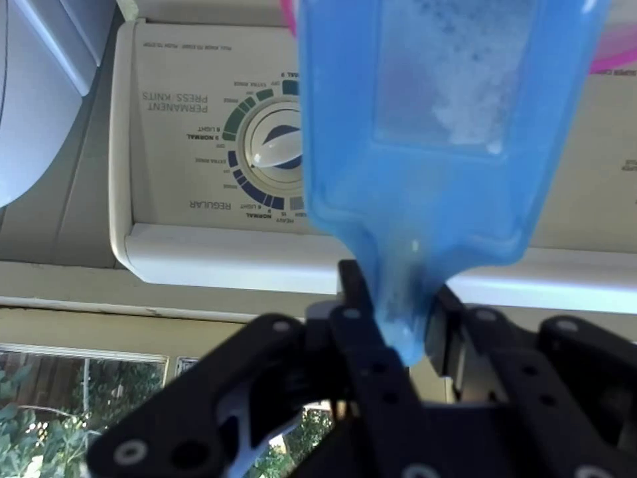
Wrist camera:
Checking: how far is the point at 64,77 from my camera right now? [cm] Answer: About 43.6 centimetres from the camera.
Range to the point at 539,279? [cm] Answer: Estimated at 36.8 centimetres.
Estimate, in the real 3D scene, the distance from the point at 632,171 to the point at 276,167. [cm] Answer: About 25.6 centimetres.
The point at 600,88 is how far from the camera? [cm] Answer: I'd say 35.3 centimetres.
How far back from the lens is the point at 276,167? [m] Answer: It's about 0.353 metres away.
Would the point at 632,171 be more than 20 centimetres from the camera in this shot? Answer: yes
